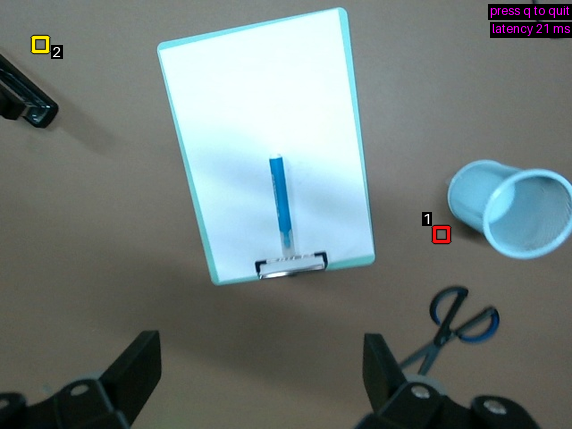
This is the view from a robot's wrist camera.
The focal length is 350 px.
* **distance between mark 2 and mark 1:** 54.5 cm
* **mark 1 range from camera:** 44.5 cm
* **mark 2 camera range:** 40.8 cm
